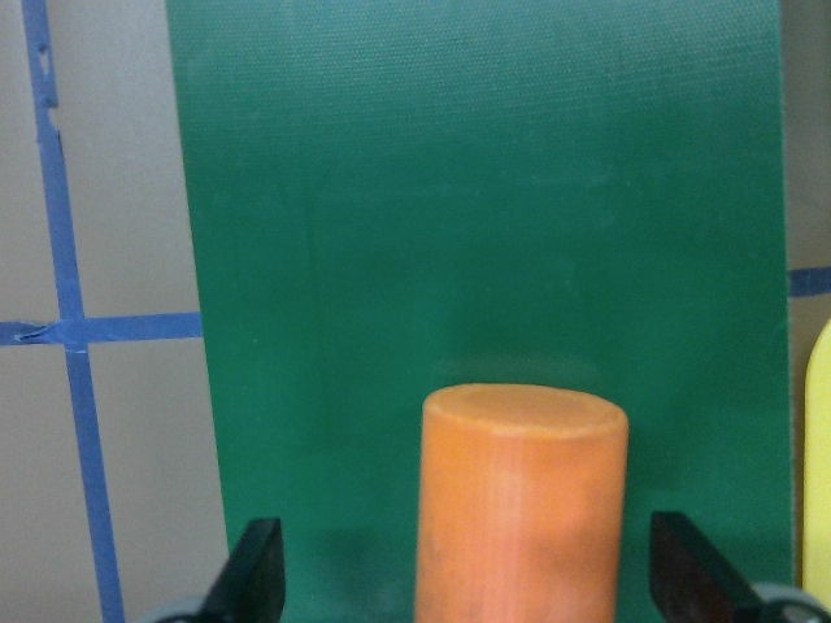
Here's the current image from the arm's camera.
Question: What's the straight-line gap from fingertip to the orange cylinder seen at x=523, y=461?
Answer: Around 1.7 in to the orange cylinder seen at x=523, y=461.

